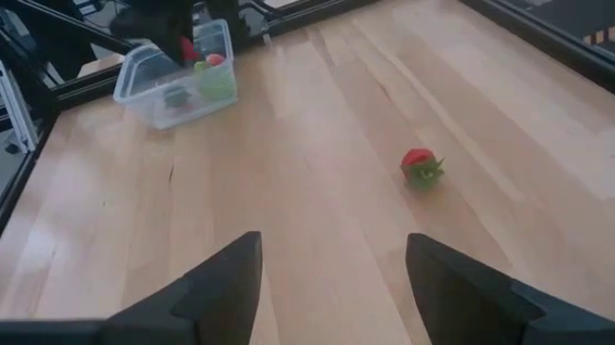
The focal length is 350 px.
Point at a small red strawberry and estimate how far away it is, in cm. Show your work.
Pixel: (421, 167)
Endpoints: (404, 156), (437, 179)
Apparent size = sqrt((437 - 404)**2 + (179 - 156)**2) = 40 px
Real size ~ 3.7 cm
Distance = focal length * real size / apparent size = 350 * 3.7 / 40 = 32.4 cm
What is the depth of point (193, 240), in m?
0.365
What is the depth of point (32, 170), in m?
0.541
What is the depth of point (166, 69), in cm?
60.2
